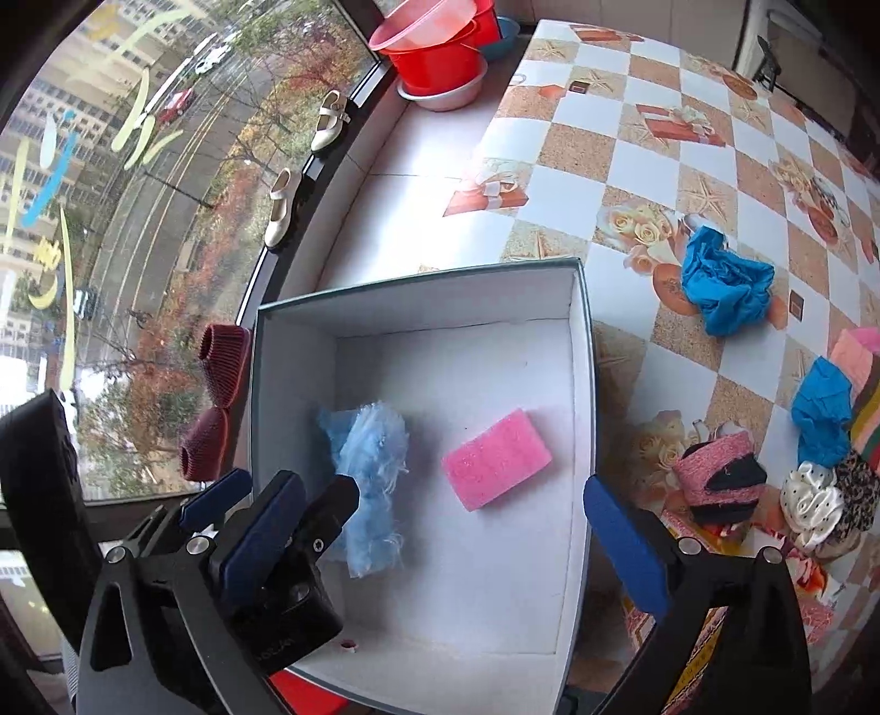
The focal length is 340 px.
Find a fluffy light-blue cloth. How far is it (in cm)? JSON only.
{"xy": [374, 451], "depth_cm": 22.1}
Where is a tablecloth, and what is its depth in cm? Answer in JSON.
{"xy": [633, 138], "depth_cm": 22.6}
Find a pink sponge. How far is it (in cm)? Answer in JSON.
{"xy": [497, 458], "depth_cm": 22.0}
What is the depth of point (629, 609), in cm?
16.3
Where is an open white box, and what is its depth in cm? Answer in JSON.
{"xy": [418, 308], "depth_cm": 21.7}
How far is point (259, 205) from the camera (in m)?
0.912
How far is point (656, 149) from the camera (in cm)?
21.8
